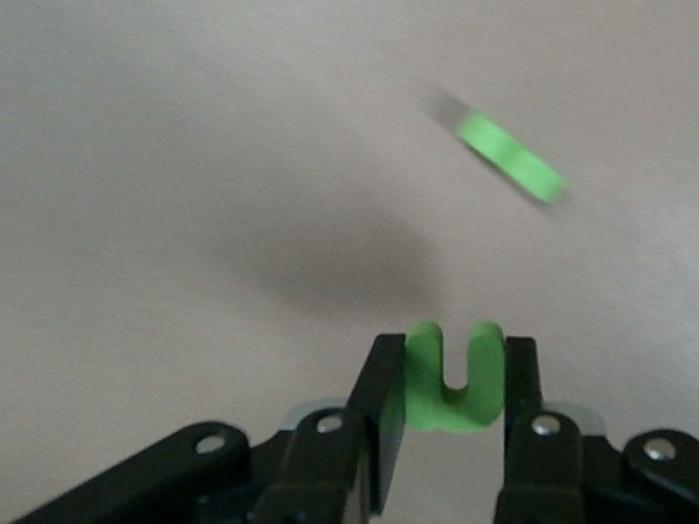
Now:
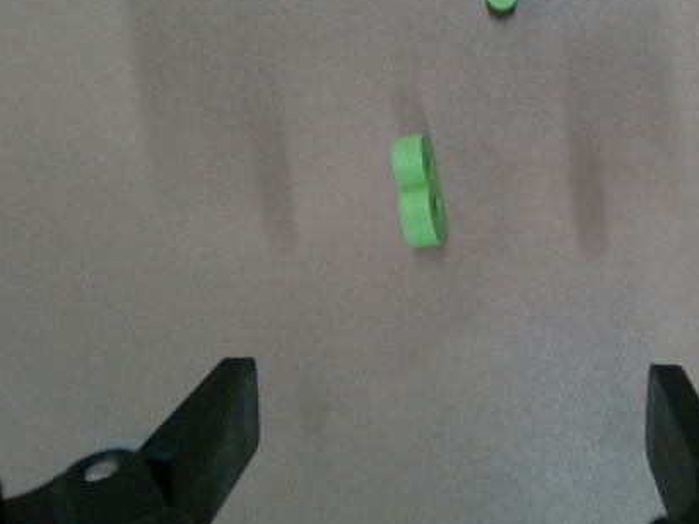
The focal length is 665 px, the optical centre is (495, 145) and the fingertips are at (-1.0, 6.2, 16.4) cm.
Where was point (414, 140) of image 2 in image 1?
[478, 121]
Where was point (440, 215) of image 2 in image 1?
[544, 162]
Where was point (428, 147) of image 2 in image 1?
[489, 118]
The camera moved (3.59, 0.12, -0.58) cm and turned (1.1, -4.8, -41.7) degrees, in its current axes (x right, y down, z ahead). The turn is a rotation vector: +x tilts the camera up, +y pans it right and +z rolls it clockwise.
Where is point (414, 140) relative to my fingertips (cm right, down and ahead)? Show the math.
Same point in image 1: (478, 121)
Lens distortion: small
Corrected for the turn = (478, 121) rotated by (-1.1, 4.8, 41.7) degrees = (545, 147)
Disparity in x = 545 − 414 = 131 px
Pixels from centre = 545 − 495 = 50 px
Depth = (focal length × move right − pixels from centre × move ahead) ÷ disparity = (665 × 3.59 − 50 × (-0.58)) ÷ 131 = (2387.35 − (-29)) ÷ 131 = 2416.35 ÷ 131 = 18.4 cm
Right of the camera = (x − centre x) × depth ÷ focal length = (414 − 495) × 18.4 ÷ 665 = -2.2 cm
Down from the camera = (y − centre y) × depth ÷ focal length = (140 − 145) × 18.4 ÷ 665 = -0.1 cm
From the fingertips = (right, down, depth) − fingertips = (-2.2, -0.1, 18.4) − (-1.0, 6.2, 16.4) = (-1.2, -6.3, 2.0) cm
Would the fingertips close on that exact spot? no
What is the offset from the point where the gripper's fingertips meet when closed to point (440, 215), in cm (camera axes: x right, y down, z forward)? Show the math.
Same point in image 1: (544, 162)
Lens distortion: small
Corrected for the turn = (544, 162) rotated by (-1.1, 4.8, 41.7) degrees = (567, 222)
Disparity in x = 567 − 440 = 127 px
Pixels from centre = 567 − 495 = 72 px
Depth = (focal length × move right − pixels from centre × move ahead) ÷ disparity = (665 × 3.59 − 72 × (-0.58)) ÷ 127 = (2387.35 − (-41.76)) ÷ 127 = 2429.11 ÷ 127 = 19.1 cm
Right of the camera = (x − centre x) × depth ÷ focal length = (440 − 495) × 19.1 ÷ 665 = -1.6 cm
Down from the camera = (y − centre y) × depth ÷ focal length = (215 − 145) × 19.1 ÷ 665 = 2.0 cm
From the fingertips = (right, down, depth) − fingertips = (-1.6, 2.0, 19.1) − (-1.0, 6.2, 16.4) = (-0.6, -4.2, 2.7) cm
Would the fingertips close on that exact spot? no
